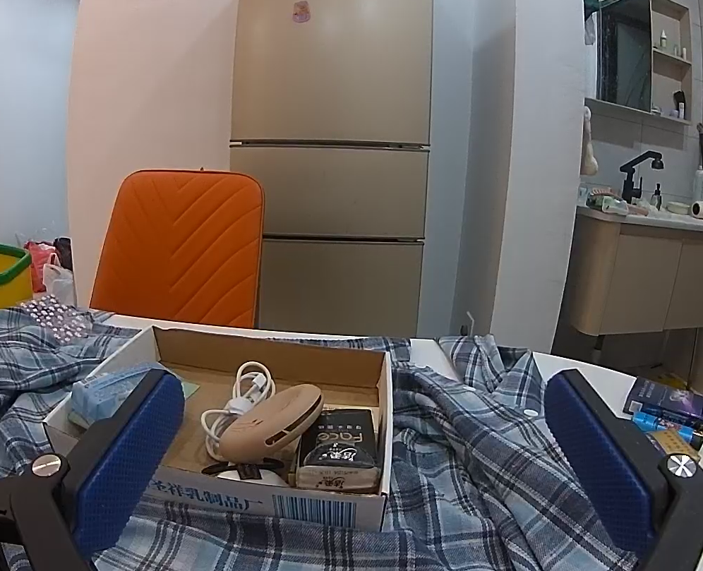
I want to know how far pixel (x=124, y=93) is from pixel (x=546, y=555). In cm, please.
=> Looks like 188.9 cm.
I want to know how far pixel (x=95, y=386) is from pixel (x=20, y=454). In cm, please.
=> Looks like 9.0 cm.
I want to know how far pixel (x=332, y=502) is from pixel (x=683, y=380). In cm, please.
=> Looks like 217.8 cm.
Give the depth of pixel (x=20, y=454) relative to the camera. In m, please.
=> 0.235 m from the camera.
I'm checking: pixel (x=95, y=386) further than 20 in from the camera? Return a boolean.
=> false
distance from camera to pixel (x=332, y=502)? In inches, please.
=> Looks like 9.0 in.
